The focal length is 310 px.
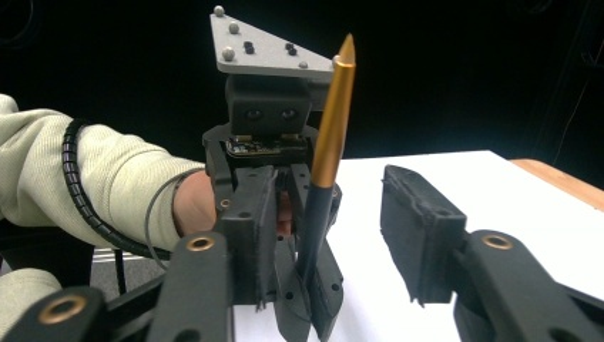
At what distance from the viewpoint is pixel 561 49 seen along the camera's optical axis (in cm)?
109.7

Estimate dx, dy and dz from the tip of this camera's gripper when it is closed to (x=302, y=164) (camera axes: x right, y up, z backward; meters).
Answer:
(-0.008, 0.010, -0.071)

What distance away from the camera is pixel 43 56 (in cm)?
80.1

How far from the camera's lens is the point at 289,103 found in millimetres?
176

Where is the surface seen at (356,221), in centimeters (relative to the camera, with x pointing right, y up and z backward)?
(6.6, -6.1, -37.1)

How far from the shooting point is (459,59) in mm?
1038

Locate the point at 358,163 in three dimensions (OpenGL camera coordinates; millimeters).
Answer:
(95, 13, -519)

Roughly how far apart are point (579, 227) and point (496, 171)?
0.486 ft

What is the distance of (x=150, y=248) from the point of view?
27.7cm

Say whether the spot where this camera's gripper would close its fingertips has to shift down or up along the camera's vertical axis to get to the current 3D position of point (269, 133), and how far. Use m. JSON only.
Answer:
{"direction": "up", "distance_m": 0.030}

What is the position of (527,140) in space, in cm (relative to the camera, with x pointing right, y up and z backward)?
(92.6, 12.5, -125.9)

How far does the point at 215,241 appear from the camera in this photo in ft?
0.23

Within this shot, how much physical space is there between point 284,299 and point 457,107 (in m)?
1.19

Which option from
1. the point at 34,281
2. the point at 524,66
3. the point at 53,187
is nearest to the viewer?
the point at 34,281

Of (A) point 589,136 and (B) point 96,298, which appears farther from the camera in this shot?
(A) point 589,136

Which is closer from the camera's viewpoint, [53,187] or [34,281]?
[34,281]

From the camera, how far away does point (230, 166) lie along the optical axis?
6.98 inches

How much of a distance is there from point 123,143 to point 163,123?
670 millimetres

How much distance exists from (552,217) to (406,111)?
0.74 metres

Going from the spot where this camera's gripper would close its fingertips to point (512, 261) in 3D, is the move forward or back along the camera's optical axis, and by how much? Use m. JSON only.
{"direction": "back", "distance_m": 0.051}

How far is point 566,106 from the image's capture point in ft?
3.83

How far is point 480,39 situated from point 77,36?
1206 millimetres

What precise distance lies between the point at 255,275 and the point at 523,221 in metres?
0.41

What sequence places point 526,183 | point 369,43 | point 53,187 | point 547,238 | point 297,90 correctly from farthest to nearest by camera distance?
point 369,43
point 526,183
point 547,238
point 53,187
point 297,90

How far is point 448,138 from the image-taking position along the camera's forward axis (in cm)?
116.4

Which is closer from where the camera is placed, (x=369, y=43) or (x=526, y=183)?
(x=526, y=183)

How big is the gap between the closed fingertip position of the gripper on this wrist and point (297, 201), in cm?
5.8
